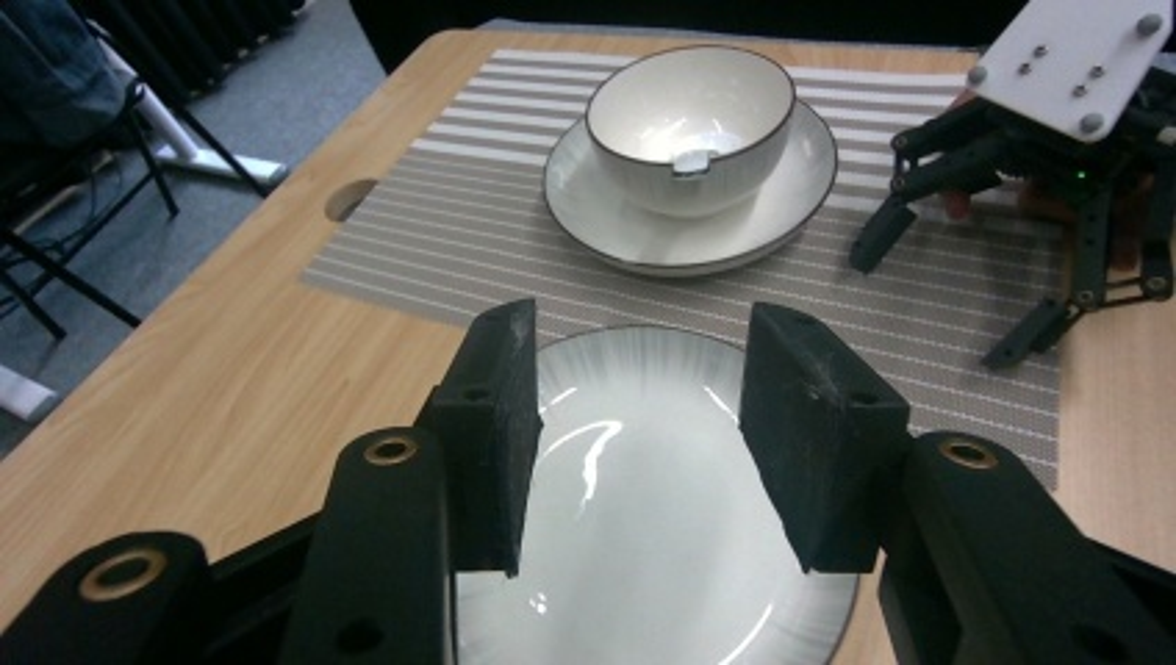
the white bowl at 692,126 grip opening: 4.6 inches
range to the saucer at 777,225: 13.9 inches
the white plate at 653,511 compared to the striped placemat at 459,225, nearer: the white plate
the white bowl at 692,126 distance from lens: 15.0 inches
